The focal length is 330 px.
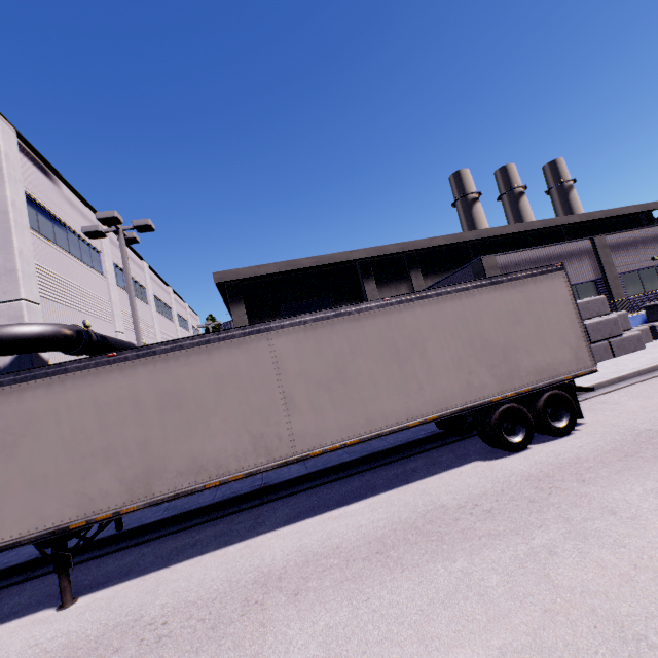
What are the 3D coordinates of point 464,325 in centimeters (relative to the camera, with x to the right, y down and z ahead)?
(312, -8, 758)

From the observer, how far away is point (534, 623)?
10.5ft

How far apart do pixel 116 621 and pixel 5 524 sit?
98.4 inches

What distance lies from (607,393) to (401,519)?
29.3ft

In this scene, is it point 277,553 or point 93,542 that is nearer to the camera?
point 277,553

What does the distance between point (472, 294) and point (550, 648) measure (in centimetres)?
621

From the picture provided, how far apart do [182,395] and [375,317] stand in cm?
419

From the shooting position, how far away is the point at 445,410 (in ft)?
23.5

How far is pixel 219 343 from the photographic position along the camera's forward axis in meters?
6.46

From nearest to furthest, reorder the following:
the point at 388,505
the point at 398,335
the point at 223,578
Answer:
the point at 223,578
the point at 388,505
the point at 398,335

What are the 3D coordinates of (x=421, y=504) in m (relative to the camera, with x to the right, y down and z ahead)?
(1.71, 3.26, 6.12)

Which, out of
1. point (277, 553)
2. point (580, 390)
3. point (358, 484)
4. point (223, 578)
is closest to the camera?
point (223, 578)

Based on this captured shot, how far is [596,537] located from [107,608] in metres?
7.20

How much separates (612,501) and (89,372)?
8.74m

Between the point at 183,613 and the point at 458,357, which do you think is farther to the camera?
the point at 458,357

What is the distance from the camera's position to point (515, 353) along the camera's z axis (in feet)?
25.4

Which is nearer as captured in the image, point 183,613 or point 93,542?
point 183,613

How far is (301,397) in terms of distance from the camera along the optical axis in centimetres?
662

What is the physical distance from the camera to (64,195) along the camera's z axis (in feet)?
55.3

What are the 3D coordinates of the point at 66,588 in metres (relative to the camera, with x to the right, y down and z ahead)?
(-4.43, 4.37, 5.54)

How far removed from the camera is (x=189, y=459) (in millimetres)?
6051

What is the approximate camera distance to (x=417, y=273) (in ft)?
86.2

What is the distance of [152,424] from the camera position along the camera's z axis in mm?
6020
